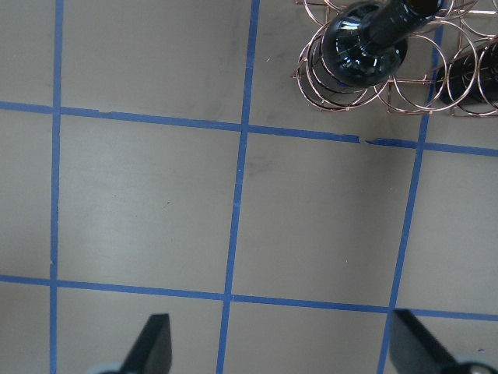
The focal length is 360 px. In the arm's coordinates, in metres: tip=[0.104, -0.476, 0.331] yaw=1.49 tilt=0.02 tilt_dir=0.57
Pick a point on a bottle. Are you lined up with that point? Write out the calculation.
Bottle: pixel (464, 65)
Spot straight below the gripper: (257, 203)
Offset right in the image ≈ 0.225 m
Offset up in the image ≈ 0.160 m
Image right, in the arm's axes = (cos(yaw), sin(yaw)) = (cos(1.49), sin(1.49)) = (0.081, 0.997)
Image up, in the arm's axes = (-sin(yaw), cos(yaw)) = (-0.997, 0.081)
Move = offset right · image right + offset up · image up = 0.225 · (0.081, 0.997) + 0.160 · (-0.997, 0.081) = (-0.141, 0.237) m
New position = tip + move = (0.104, -0.476) + (-0.141, 0.237) = (-0.037, -0.239) m
Distance to move = √((-0.141)² + 0.237²) = 0.276 m
Lined up (within 0.02 m)? 0.276 ≥ 0.02, so no
